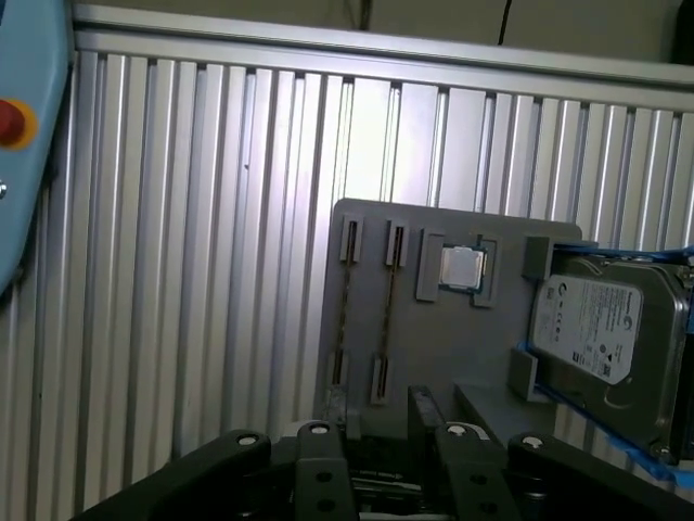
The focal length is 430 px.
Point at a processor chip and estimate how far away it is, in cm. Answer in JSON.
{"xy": [463, 268], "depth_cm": 34.1}
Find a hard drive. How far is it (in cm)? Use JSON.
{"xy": [602, 338], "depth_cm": 26.2}
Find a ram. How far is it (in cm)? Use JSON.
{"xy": [344, 310], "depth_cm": 34.9}
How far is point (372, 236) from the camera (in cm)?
34.5
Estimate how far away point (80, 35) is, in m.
0.34
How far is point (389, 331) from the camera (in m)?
0.35
